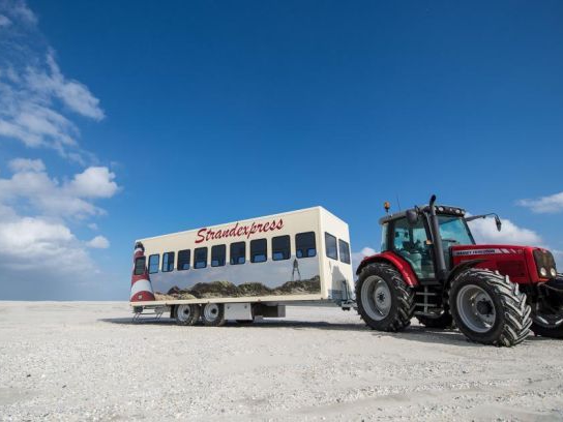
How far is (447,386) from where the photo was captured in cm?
427

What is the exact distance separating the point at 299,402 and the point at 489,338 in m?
4.95

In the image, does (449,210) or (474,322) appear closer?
(474,322)

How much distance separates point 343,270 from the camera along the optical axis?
12.5 meters

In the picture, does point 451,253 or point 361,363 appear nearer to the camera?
point 361,363

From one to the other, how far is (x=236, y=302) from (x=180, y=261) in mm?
3271

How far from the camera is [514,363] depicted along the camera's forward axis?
5494 millimetres

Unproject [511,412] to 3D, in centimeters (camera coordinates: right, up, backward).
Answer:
(205, -180, -339)

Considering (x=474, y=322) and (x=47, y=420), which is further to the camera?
(x=474, y=322)

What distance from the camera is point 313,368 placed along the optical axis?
536 cm

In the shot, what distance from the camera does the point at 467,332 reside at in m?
7.54

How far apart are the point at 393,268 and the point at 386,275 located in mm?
425

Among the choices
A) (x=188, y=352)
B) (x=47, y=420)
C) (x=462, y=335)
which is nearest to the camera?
(x=47, y=420)

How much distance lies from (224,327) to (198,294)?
5.76 ft

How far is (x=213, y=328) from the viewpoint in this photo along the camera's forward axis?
1275 centimetres

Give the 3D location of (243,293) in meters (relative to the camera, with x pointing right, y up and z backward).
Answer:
(-1.33, -2.88, -12.88)

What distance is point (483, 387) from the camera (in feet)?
13.8

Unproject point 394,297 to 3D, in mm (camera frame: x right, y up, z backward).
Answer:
(2754, -2130, -9198)

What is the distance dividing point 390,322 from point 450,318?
2017 mm

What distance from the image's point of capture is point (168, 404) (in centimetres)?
381

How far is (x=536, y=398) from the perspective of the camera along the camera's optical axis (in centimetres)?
377

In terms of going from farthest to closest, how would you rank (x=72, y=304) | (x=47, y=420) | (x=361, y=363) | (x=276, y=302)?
(x=72, y=304), (x=276, y=302), (x=361, y=363), (x=47, y=420)

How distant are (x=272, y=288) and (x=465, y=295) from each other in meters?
6.06
